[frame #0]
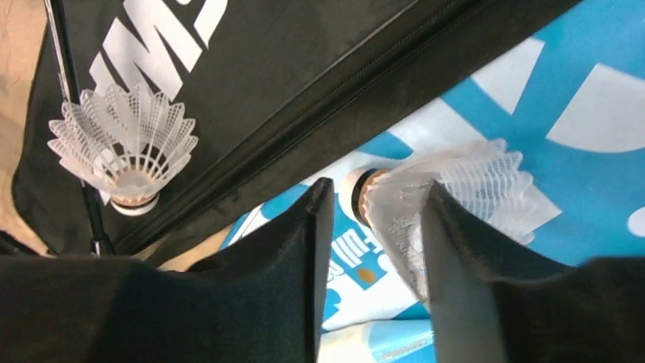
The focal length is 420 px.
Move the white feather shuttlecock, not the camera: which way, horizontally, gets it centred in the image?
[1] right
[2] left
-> [1] right
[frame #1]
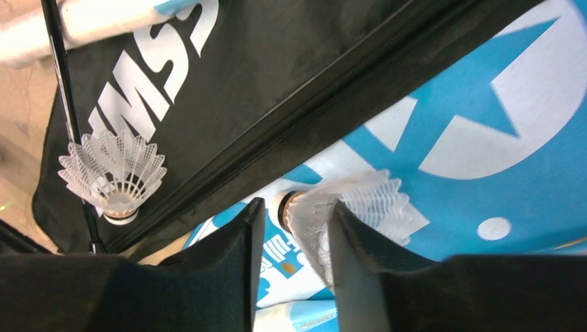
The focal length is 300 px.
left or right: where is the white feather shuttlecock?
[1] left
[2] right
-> [1] left
